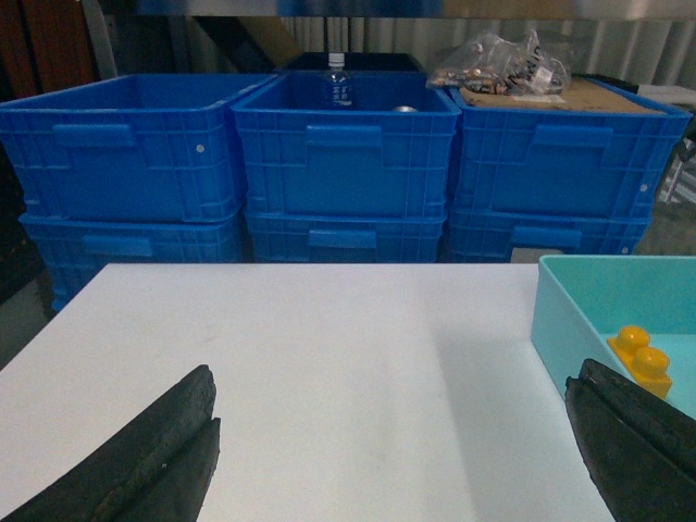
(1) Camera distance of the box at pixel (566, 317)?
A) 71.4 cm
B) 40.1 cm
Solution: B
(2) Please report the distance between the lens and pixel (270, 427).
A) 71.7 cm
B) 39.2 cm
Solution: B
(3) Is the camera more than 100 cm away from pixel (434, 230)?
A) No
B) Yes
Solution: A
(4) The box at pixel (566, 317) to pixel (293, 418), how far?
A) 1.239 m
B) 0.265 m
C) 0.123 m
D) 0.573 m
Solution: B
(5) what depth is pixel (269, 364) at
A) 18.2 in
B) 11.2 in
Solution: A
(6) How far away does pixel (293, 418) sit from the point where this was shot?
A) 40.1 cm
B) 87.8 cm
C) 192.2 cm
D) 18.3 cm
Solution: A
